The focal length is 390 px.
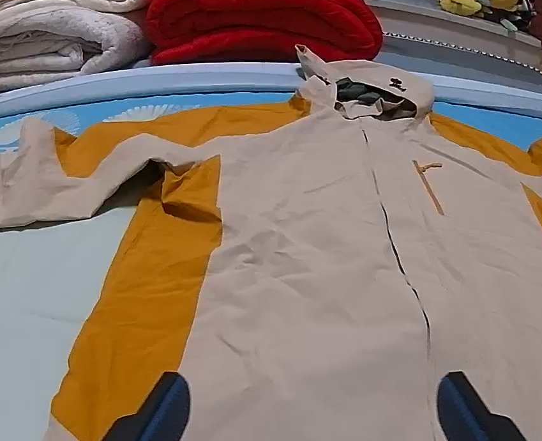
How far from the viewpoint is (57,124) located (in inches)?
28.08

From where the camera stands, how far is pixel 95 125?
0.61 meters

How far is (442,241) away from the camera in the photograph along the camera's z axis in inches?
16.71

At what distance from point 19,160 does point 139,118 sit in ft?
0.86

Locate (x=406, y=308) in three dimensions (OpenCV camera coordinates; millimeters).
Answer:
(124, 80, 341)

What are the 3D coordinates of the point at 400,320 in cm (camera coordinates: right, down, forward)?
(11.6, 8.8, 33.0)

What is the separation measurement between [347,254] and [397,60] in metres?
0.90

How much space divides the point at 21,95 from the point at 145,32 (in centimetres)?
34.9

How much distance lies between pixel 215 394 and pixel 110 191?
307mm

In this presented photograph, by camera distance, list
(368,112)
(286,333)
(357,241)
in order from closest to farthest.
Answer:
1. (286,333)
2. (357,241)
3. (368,112)

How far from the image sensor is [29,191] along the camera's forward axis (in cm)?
46.8

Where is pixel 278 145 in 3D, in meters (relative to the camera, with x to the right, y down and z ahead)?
(0.010, -0.110, 0.572)

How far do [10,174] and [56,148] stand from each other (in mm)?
87

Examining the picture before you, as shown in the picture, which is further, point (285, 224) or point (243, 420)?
point (285, 224)

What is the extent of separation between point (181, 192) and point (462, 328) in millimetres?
344

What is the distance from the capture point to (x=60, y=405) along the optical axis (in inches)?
10.13

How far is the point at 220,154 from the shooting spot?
1.773 feet

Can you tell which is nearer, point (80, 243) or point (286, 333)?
point (286, 333)

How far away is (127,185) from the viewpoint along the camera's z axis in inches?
20.43

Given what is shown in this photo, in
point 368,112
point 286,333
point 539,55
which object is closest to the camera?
point 286,333

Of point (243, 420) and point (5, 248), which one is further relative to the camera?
point (5, 248)

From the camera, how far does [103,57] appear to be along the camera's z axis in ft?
2.77

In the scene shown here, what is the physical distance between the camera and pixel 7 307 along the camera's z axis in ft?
1.16
